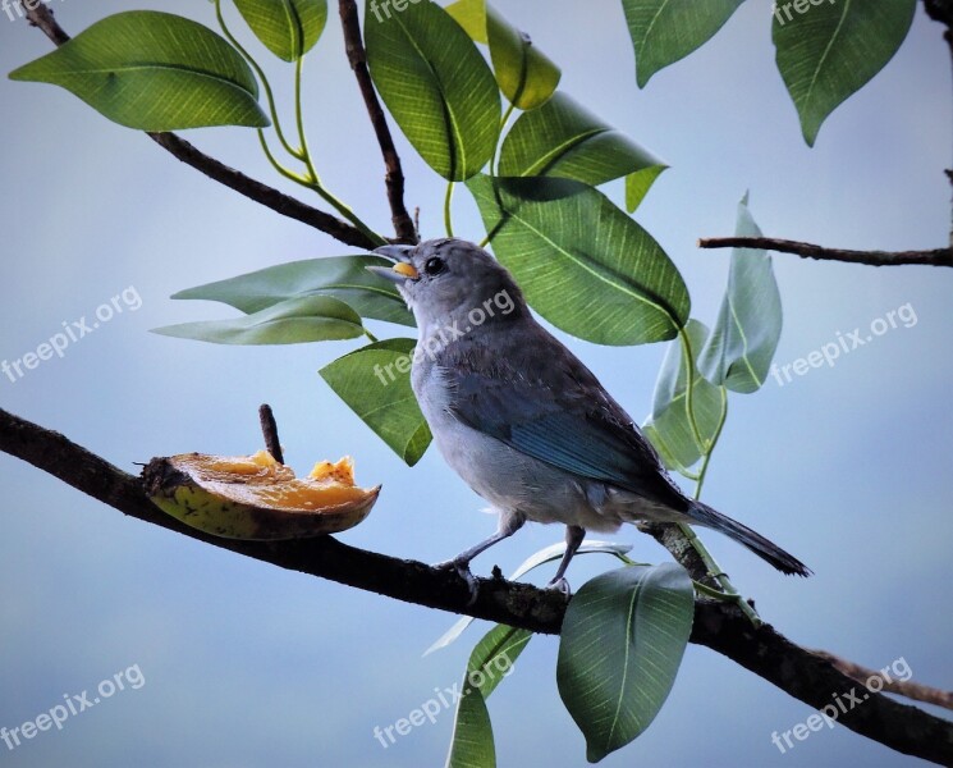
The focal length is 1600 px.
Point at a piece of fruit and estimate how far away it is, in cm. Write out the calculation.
Pixel: (257, 494)
Opposite edges: (145, 484), (372, 504)
Size in pixels = √((372 − 145)² + (504 − 484)²) = 228 px
Actual size ≈ 6.5 cm
Distance = focal length × actual size / size in pixels = 1600 × 6.5 / 228 = 45.6 cm
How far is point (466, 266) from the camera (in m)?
0.589
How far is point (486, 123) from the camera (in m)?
0.526
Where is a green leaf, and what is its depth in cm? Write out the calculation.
Pixel: (154, 72)
Opposite edges: (15, 69), (256, 90)
Size in pixels = √((256 − 15)² + (90 − 69)²) = 242 px
Actual size ≈ 7.7 cm
Distance = focal length × actual size / size in pixels = 1600 × 7.7 / 242 = 50.9 cm
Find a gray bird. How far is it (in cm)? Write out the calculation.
Pixel: (530, 412)
Opposite edges: (376, 251), (798, 574)
Size in pixels = √((798 − 376)² + (574 − 251)²) = 531 px
Actual size ≈ 18.5 cm
Distance = focal length × actual size / size in pixels = 1600 × 18.5 / 531 = 55.7 cm
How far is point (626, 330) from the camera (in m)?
0.539
